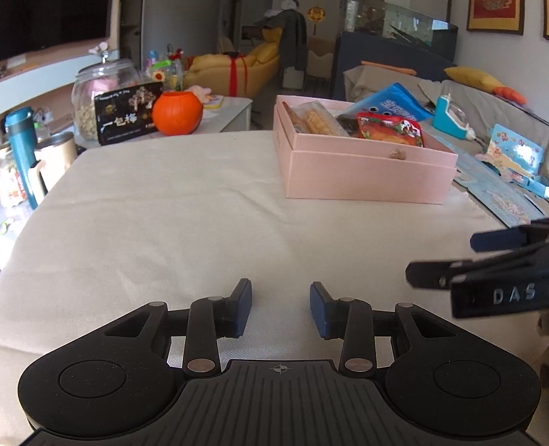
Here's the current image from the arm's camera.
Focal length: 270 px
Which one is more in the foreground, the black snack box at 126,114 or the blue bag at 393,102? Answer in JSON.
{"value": "blue bag"}
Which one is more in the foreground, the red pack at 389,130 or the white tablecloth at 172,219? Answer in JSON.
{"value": "white tablecloth"}
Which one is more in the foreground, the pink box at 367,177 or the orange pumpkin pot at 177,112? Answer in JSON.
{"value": "pink box"}
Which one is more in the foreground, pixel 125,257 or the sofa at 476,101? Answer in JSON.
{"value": "pixel 125,257"}
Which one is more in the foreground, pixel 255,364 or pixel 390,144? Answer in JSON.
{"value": "pixel 255,364"}
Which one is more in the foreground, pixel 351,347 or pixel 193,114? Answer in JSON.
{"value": "pixel 351,347"}
